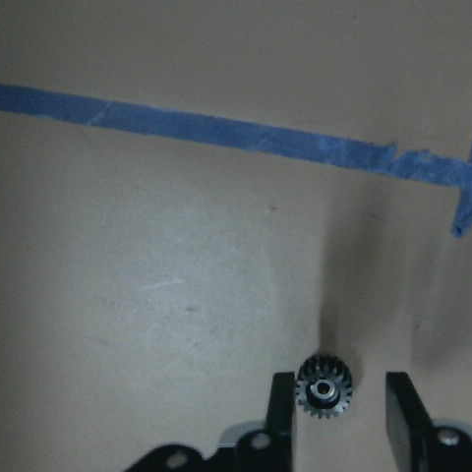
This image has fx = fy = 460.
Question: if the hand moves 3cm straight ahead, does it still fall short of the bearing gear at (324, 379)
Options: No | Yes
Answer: No

